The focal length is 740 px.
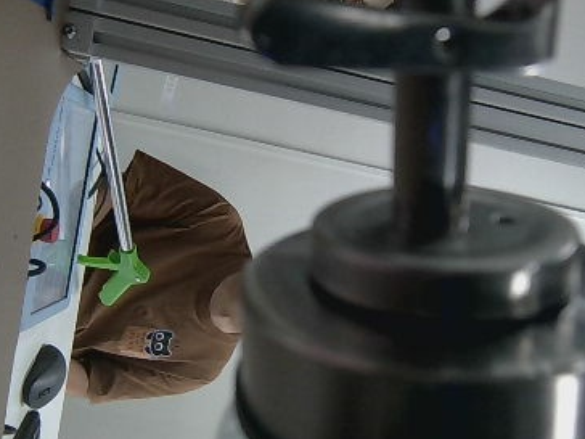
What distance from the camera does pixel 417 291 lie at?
0.198 metres

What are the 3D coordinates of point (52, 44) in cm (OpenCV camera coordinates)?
(-17.0, -12.4, 54.8)

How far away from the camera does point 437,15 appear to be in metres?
0.177

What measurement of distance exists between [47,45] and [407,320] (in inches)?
16.71

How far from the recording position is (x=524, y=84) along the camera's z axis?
1.886 feet

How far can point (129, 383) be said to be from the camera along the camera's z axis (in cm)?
166.6

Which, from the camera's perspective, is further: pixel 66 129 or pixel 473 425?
pixel 66 129

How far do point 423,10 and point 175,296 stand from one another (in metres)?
1.513

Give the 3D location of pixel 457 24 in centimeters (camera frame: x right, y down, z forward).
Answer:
(4.0, -4.7, 18.1)

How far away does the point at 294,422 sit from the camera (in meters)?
0.206

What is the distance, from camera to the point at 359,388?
0.632ft

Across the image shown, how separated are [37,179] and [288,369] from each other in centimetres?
43.1

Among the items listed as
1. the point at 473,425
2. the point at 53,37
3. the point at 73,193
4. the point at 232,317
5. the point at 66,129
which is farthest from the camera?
the point at 232,317

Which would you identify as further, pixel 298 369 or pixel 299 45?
pixel 298 369

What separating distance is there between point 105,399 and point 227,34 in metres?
1.270

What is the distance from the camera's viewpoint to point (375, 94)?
570 millimetres

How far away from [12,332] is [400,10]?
0.500 meters

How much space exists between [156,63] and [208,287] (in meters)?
1.138

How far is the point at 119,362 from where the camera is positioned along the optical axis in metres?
1.671

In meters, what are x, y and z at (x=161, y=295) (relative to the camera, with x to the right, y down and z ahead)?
(-0.286, 0.167, 1.648)

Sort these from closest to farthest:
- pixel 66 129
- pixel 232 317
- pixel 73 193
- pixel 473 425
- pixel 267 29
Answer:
pixel 267 29
pixel 473 425
pixel 66 129
pixel 73 193
pixel 232 317

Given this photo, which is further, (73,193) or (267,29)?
(73,193)

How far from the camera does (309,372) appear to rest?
20.1 cm
